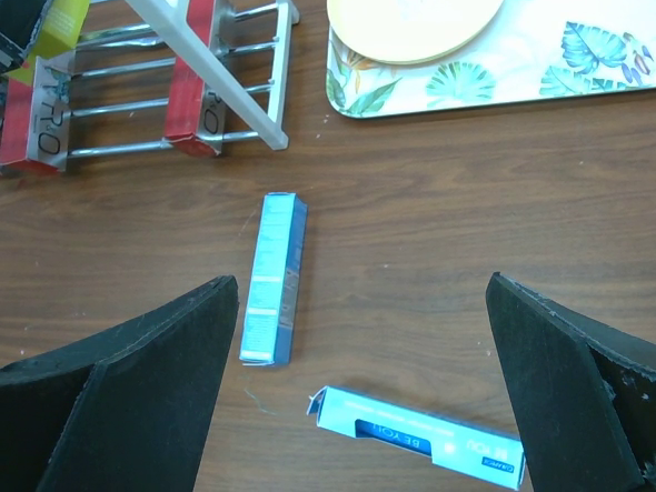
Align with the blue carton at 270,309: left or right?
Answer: left
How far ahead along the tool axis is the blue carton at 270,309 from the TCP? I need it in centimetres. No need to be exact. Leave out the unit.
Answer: 12
